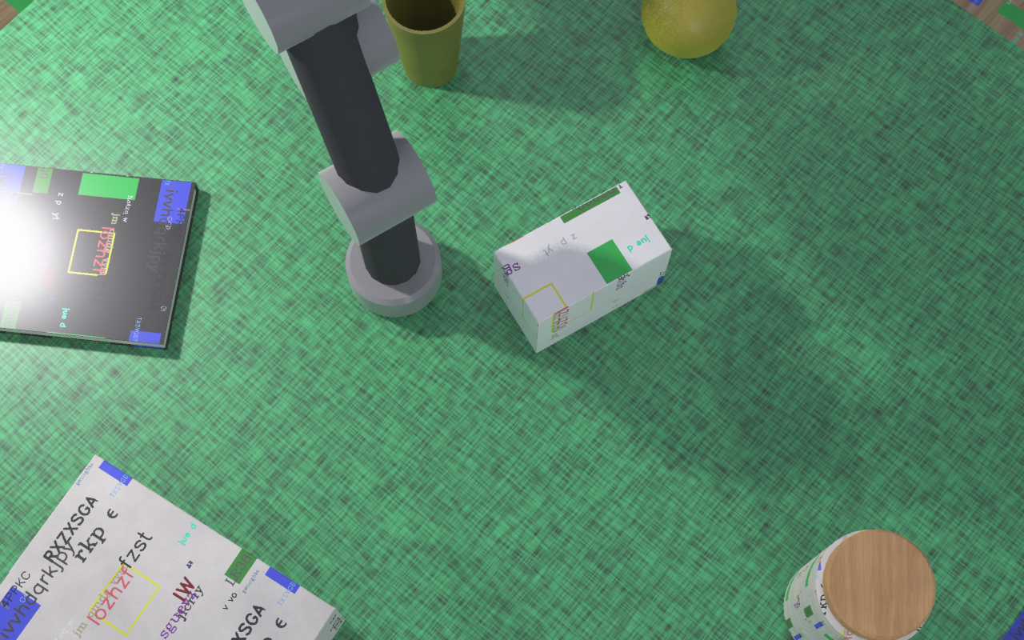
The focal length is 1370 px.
Check which of the cup @ column 429, row 48 and the jar @ column 862, row 590 is farther from the camera. Tell me briefly. That would be the cup.
Please report the distance between the lens and the box @ column 581, row 266. Tell me briefly. Around 1.057 m.
Range to the spot at pixel column 887, row 350? Tell me briefly. It's roughly 1.114 m from the lens.
Less than 0.5 m between the lens and the spot at pixel column 304, row 124? (Y/N) N
Give me the depth of the spot at pixel column 210, row 254. Tell me briefly. Its depth is about 1.140 m.
I want to know how far the spot at pixel column 60, row 629 is from the camera. Tell me briefly. The camera is 0.978 m from the spot at pixel column 60, row 629.
